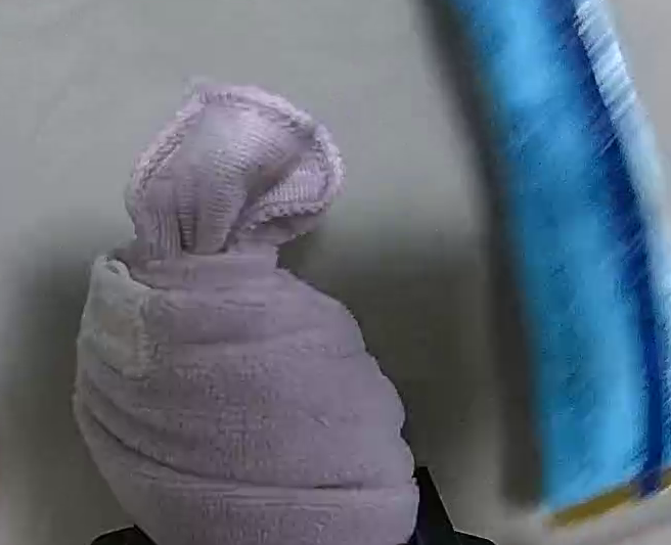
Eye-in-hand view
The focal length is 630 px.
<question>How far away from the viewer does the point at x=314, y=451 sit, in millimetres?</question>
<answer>about 83 mm</answer>
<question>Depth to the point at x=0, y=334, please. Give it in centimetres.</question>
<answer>about 12.4 cm</answer>
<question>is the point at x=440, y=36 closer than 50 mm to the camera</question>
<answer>nope</answer>
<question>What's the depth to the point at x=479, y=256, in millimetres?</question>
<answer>about 114 mm</answer>
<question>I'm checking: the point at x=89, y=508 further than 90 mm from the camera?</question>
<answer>yep</answer>
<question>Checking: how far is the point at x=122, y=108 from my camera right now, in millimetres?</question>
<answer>about 116 mm</answer>
